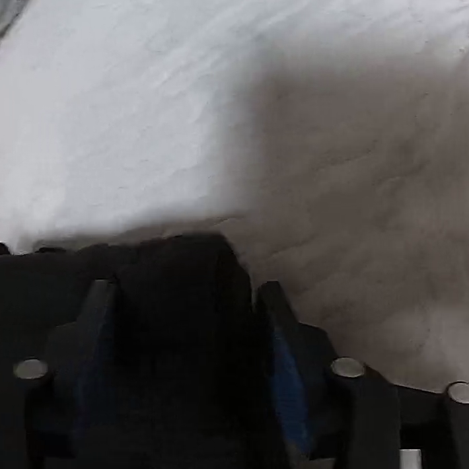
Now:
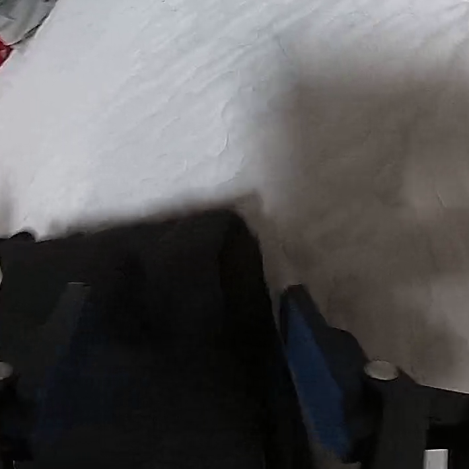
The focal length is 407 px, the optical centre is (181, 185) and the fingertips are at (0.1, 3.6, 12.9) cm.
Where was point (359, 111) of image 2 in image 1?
[351, 120]
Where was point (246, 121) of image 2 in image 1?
[226, 128]
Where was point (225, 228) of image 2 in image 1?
[218, 249]
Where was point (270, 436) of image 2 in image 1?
out of view
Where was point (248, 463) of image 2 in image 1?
out of view
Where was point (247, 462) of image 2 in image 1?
out of view
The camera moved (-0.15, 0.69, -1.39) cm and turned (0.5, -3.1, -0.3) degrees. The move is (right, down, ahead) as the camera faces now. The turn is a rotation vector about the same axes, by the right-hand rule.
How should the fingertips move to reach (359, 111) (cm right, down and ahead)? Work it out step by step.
Match in image 1: (351, 120)
Lens distortion: too large to triangulate
Estimated depth ≈ 13.1 cm
Right of the camera ≈ 6.2 cm
Down from the camera ≈ -2.6 cm
Offset = (right, down, depth) − fingertips = (6.2, -2.6, 13.1) − (0.1, 3.6, 12.9) = (6.1, -6.2, 0.2) cm
If I closed now, would that point be between the fingertips? no
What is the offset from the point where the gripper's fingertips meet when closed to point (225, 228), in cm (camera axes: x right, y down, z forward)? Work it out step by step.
Match in image 1: (218, 249)
Lens distortion: small
With the camera's turn undone = (218, 249) rotated by (-0.5, 3.1, 0.3) degrees = (240, 253)
Shift in y = 253 − 228 = 25 px
Pixels from centre = 253 − 185 = 68 px
Depth = (focal length × move down − pixels from centre × move ahead) / shift = (407 × 0.69 − 68 × (-1.39)) / 25 = (280.83 − (-94.52)) / 25 = 375.35 / 25 = 15.0 cm
Right of the camera = (x − centre x) × depth / focal length = (225 − 181) × 15.0 / 407 = 1.6 cm
Down from the camera = (y − centre y) × depth / focal length = (228 − 185) × 15.0 / 407 = 1.6 cm
Offset = (right, down, depth) − fingertips = (1.6, 1.6, 15.0) − (0.1, 3.6, 12.9) = (1.5, -2.0, 2.1) cm
If I closed now, would that point be between the fingertips? no
